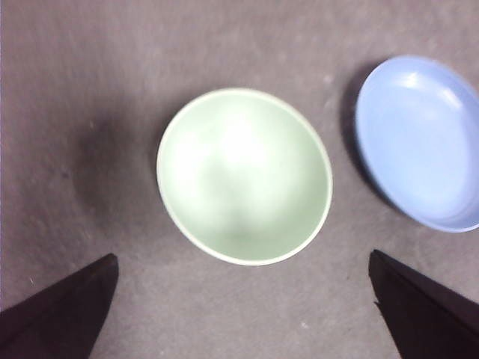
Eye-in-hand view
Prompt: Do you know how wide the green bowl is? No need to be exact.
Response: The green bowl has a width of 5 inches.

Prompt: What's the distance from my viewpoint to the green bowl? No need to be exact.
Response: The range from the camera to the green bowl is 12 inches.

